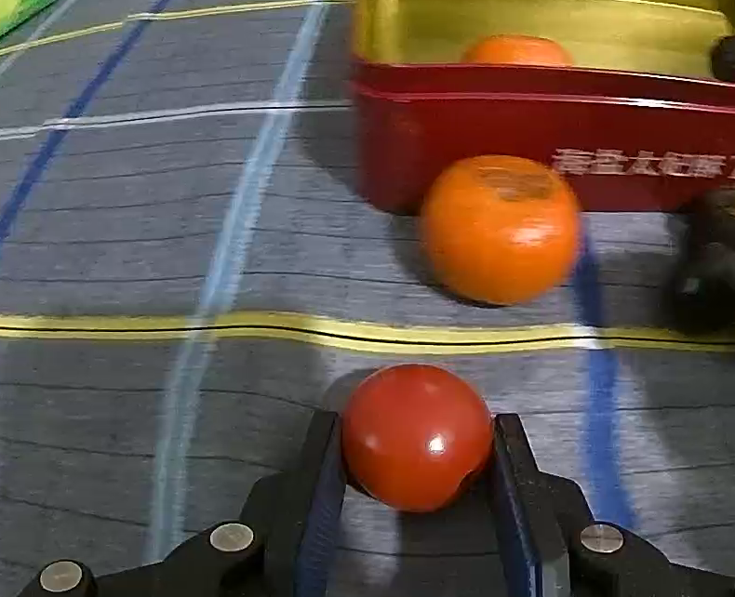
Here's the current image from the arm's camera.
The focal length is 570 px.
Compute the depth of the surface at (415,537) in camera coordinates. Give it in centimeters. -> 11.6
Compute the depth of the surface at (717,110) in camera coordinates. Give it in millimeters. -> 136
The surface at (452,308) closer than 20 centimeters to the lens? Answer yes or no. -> Yes.
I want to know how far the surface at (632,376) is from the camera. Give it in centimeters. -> 13.4
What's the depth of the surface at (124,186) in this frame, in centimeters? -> 19.8
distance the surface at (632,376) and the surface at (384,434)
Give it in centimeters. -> 7.1
